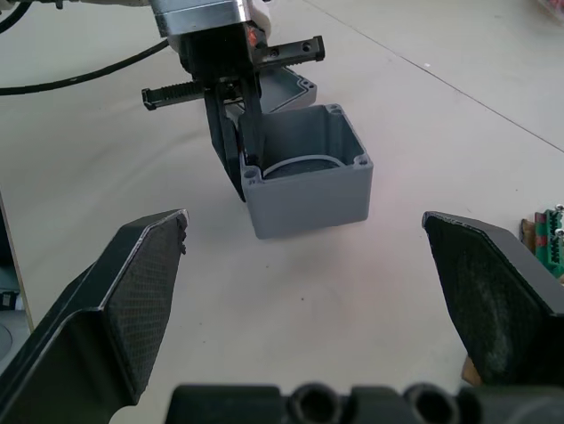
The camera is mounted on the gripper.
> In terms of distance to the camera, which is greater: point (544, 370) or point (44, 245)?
point (44, 245)
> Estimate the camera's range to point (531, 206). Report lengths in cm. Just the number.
23.5
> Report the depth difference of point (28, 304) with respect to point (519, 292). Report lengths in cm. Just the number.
16.1
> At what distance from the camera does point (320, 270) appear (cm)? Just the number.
21.7
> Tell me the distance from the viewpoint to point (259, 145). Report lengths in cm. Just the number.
19.9
